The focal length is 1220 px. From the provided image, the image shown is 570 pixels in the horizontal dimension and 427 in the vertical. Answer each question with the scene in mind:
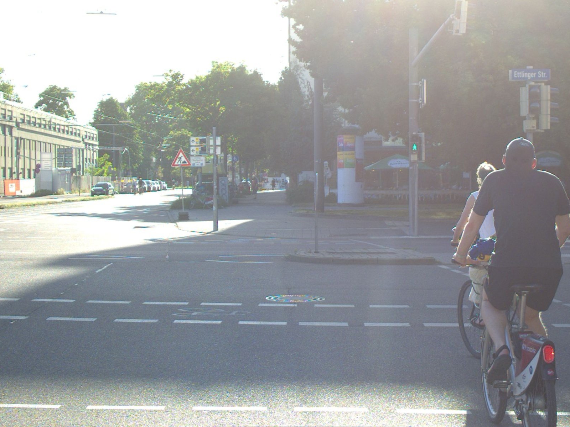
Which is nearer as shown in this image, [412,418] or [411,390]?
[412,418]

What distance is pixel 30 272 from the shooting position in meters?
19.2

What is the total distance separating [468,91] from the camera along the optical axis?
40.7 meters

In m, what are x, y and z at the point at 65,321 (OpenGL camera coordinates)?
(-2.36, -1.16, -13.19)

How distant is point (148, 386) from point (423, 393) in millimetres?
2073

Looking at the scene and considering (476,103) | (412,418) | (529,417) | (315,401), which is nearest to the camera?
(529,417)

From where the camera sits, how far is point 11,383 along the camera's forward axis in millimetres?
9305

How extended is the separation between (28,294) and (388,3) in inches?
1114

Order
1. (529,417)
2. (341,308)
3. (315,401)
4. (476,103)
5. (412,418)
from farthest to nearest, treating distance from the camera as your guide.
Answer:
1. (476,103)
2. (341,308)
3. (315,401)
4. (412,418)
5. (529,417)

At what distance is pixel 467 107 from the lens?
136 feet

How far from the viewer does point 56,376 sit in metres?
9.62

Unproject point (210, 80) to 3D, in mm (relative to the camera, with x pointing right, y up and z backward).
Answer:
(-4479, 7937, -73238)

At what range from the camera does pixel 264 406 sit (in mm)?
8478

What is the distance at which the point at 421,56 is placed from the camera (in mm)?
41906

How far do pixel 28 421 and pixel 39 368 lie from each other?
2158mm

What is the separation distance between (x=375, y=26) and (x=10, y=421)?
36.6 metres

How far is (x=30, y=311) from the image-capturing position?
14.0 metres

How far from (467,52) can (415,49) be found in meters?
1.92

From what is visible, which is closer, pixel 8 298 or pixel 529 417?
pixel 529 417

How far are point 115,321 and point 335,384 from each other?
14.2ft

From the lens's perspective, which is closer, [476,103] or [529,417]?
[529,417]

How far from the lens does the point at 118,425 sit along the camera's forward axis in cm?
772

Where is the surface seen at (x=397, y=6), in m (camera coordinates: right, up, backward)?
(3.87, 7.08, -42.03)
